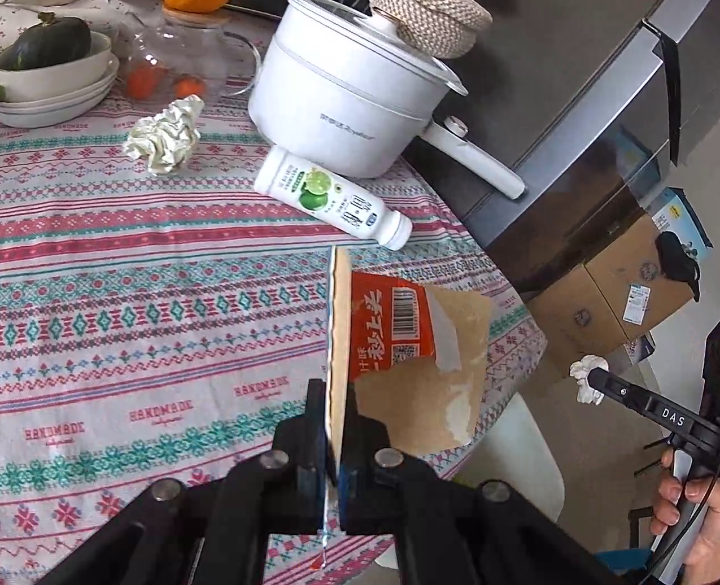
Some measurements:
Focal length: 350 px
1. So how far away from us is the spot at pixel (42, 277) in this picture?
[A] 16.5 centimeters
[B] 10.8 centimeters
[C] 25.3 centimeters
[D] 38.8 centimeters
[A] 16.5 centimeters
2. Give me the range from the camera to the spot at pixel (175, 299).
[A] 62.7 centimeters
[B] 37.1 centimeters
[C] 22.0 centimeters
[C] 22.0 centimeters
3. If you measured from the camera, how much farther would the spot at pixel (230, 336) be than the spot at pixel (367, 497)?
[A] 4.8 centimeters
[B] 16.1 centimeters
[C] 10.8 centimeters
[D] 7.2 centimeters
[B] 16.1 centimeters
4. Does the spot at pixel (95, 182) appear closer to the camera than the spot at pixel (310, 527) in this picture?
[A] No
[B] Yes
[A] No
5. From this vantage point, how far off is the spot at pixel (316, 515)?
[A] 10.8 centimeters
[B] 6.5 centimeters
[B] 6.5 centimeters
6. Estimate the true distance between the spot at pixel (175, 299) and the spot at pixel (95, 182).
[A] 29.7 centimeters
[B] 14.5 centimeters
[B] 14.5 centimeters
